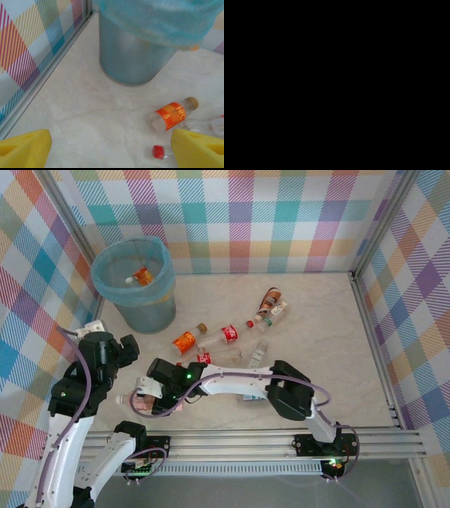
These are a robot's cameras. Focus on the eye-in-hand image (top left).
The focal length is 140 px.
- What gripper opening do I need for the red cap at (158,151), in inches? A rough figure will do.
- A grasp on the red cap at (158,151) requires a jaw opening of about 1 inch.
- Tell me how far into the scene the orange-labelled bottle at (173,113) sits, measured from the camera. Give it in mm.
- The orange-labelled bottle at (173,113) is at a depth of 354 millimetres.
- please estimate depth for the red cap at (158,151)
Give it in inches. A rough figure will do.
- The red cap at (158,151) lies at roughly 13 inches from the camera.
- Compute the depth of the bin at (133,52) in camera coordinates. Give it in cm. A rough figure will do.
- The z-distance from the camera to the bin at (133,52) is 30 centimetres.
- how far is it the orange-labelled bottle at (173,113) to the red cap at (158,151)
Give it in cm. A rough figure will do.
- The real-world distance between the orange-labelled bottle at (173,113) and the red cap at (158,151) is approximately 10 centimetres.
